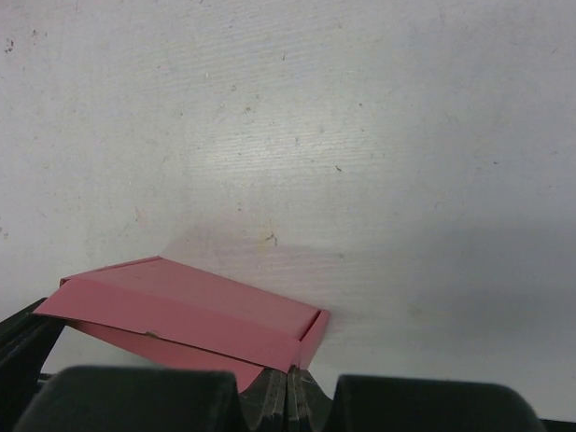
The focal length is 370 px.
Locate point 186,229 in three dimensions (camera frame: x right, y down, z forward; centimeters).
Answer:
(-6.9, 1.0, 25.0)

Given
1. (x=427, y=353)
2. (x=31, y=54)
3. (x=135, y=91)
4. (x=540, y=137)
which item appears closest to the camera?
(x=540, y=137)

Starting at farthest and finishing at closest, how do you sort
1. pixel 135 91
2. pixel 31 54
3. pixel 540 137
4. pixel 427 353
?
pixel 31 54, pixel 135 91, pixel 427 353, pixel 540 137

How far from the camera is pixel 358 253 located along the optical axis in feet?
0.717

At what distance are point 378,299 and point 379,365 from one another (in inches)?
1.58

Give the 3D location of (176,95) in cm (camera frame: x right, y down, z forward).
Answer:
(-7.4, -8.1, 24.4)

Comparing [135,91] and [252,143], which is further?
[135,91]

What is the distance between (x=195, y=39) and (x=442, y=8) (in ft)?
0.492

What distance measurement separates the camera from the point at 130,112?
0.256 metres

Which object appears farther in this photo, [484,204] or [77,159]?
[77,159]

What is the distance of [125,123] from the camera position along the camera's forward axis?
257mm

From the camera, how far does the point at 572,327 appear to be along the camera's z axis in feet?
0.624

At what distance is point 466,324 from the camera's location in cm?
20.5

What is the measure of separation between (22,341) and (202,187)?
127mm

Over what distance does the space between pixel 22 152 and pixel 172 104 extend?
0.461 feet

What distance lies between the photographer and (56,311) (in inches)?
6.80

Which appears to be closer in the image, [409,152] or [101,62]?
[409,152]

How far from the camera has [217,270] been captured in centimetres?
24.6

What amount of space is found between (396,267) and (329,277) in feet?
0.132

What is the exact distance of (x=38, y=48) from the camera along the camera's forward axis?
0.900 ft

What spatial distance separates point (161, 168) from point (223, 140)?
0.164ft

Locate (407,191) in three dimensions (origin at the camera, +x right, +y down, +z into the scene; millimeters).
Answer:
(68, -14, 208)

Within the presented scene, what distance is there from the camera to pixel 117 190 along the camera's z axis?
0.264 m
